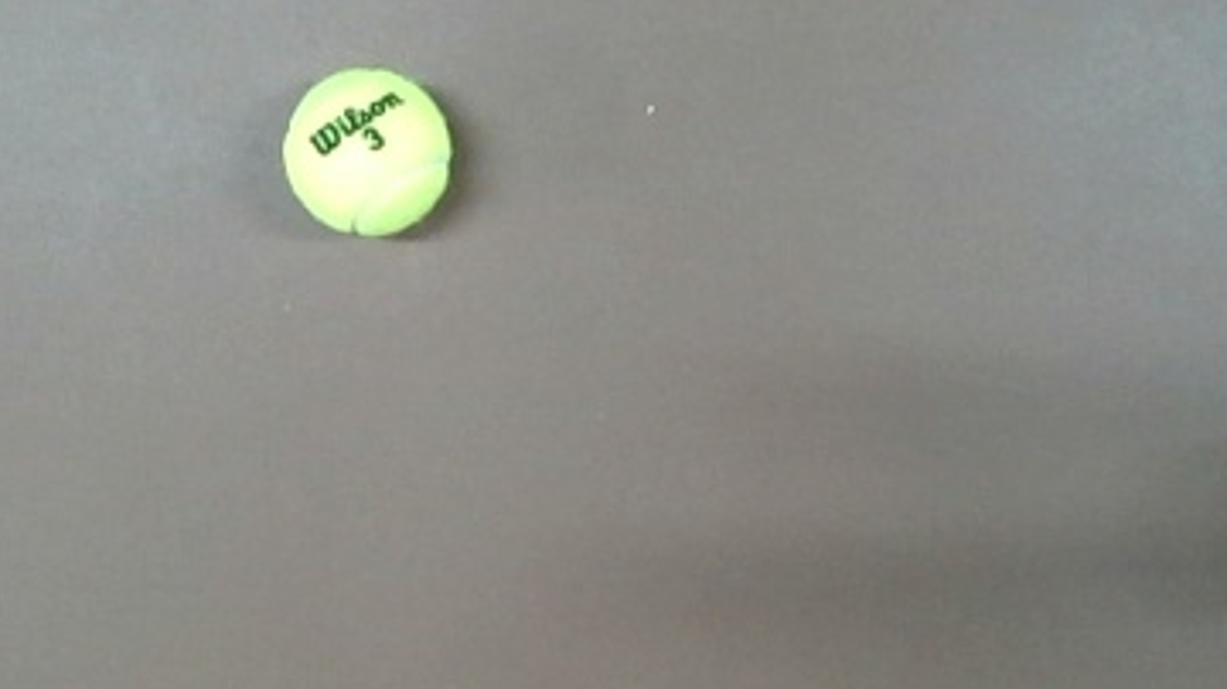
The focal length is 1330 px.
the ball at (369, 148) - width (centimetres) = 6.8
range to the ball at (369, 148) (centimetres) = 52.5
